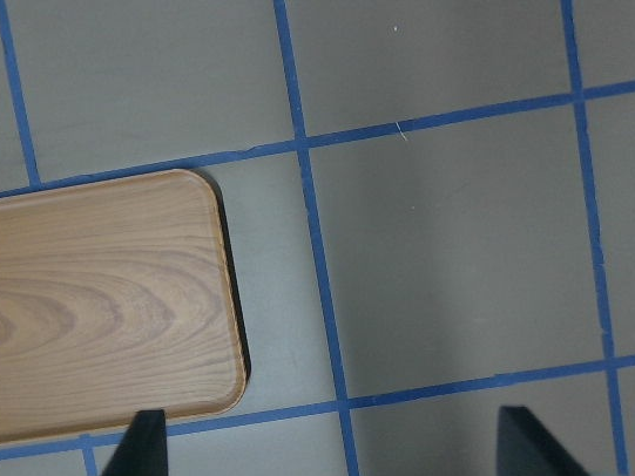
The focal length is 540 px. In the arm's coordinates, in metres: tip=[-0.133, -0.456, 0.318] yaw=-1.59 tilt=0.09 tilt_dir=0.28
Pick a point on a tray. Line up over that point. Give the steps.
Tray: pixel (69, 310)
Spot straight below the gripper: (312, 279)
Offset right in the picture: about -0.224 m
Offset up in the picture: about -0.025 m
Picture right, in the arm's axes = (cos(yaw), sin(yaw)) = (cos(-1.59), sin(-1.59)) = (-0.019, -1.000)
Picture up, in the arm's axes = (-sin(yaw), cos(yaw)) = (1.000, -0.019)
Move = offset right * picture right + offset up * picture up = -0.224 * (-0.019, -1.000) + (-0.025) * (1.000, -0.019) = (-0.021, 0.224) m
Goal = tip + move = (-0.133, -0.456) + (-0.021, 0.224) = (-0.154, -0.232) m
Distance to move = sqrt((-0.021)^2 + 0.224^2) = 0.225 m
Lined up before the move (within 0.02 m)? 0.225 >= 0.02, so no
